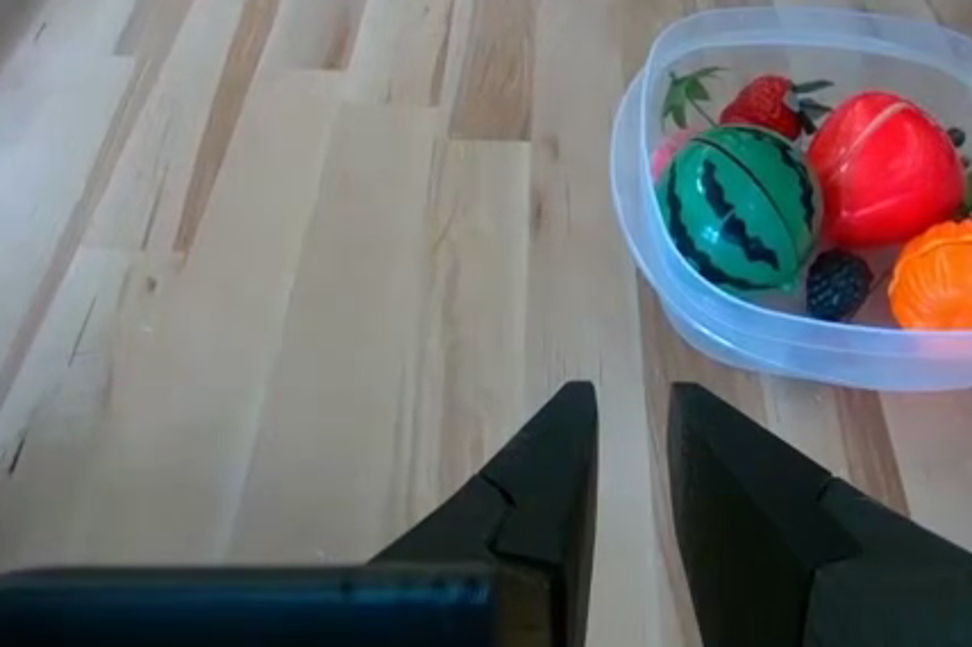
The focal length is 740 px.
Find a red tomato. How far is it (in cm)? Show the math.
Pixel: (882, 150)
Endpoints: (870, 94), (901, 241)
Span in pixels = sqrt((901 - 870)^2 + (241 - 94)^2) = 150 px
Actual span ≈ 5.4 cm
Distance from the camera = focal length * actual span / span in pixels = 740 * 5.4 / 150 = 26.6 cm
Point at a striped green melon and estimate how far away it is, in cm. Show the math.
Pixel: (736, 191)
Endpoints: (738, 128), (738, 291)
Span in pixels = 291 - 128 = 163 px
Actual span ≈ 5.5 cm
Distance from the camera = focal length * actual span / span in pixels = 740 * 5.5 / 163 = 25.0 cm
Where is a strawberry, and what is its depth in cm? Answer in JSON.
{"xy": [766, 105], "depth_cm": 29.7}
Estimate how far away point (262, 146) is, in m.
0.323
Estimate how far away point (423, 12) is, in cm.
38.4
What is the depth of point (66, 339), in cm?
26.5
